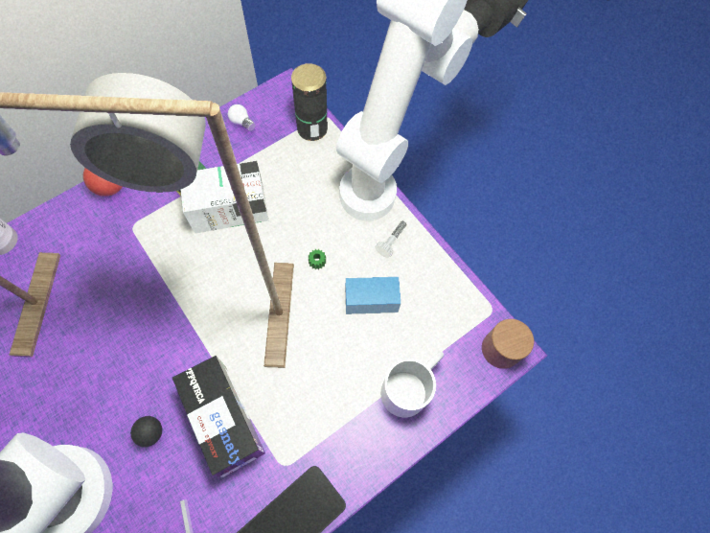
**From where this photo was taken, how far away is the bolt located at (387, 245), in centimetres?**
81.6 cm

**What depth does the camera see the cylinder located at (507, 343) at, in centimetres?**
73.0 cm

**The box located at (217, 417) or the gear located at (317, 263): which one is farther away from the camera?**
the gear

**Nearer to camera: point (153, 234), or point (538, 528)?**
point (153, 234)

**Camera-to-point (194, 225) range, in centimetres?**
82.1 cm

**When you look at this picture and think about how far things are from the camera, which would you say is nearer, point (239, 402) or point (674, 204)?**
point (239, 402)

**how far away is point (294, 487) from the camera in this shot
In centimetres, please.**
70.1 cm

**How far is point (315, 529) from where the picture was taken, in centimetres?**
68.3 cm

